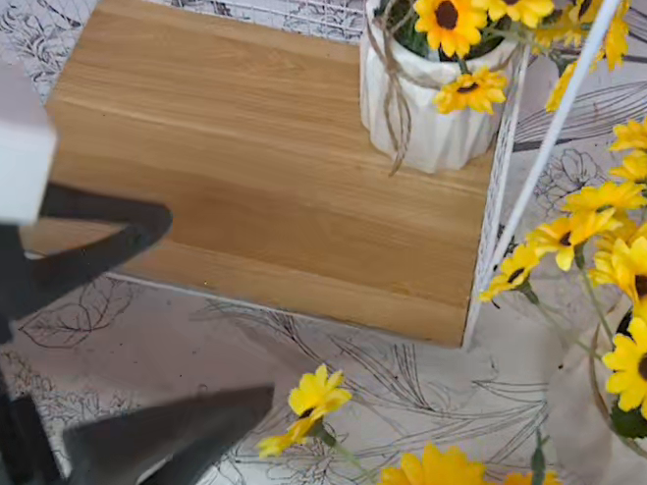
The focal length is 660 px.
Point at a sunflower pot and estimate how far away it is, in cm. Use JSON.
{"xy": [403, 80], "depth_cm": 35.9}
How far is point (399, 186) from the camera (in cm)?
41.7
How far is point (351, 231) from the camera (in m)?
0.40
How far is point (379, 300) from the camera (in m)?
0.39
